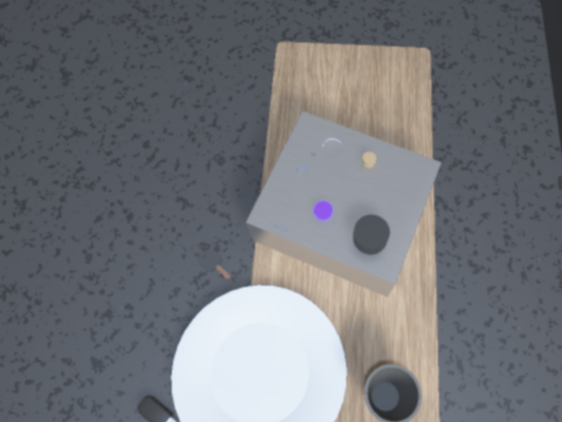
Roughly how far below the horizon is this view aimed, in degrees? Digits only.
69
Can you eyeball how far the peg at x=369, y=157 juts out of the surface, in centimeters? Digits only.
1.2
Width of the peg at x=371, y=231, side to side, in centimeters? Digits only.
4.3
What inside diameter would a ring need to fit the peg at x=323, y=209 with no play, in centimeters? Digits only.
2.4
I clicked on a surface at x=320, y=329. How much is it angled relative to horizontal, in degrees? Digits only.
10
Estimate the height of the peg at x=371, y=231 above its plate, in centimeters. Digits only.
2.5
